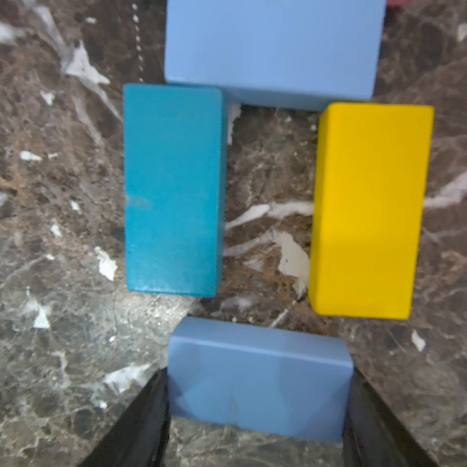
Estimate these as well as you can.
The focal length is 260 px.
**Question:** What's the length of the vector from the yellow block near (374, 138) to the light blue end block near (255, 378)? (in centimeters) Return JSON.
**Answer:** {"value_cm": 7.9}

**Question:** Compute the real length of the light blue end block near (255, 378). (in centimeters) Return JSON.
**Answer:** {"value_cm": 5.9}

